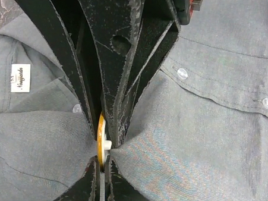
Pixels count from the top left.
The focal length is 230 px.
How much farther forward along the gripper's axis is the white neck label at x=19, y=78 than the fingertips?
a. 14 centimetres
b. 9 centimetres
a
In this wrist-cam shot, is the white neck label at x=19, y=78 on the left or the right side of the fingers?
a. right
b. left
b
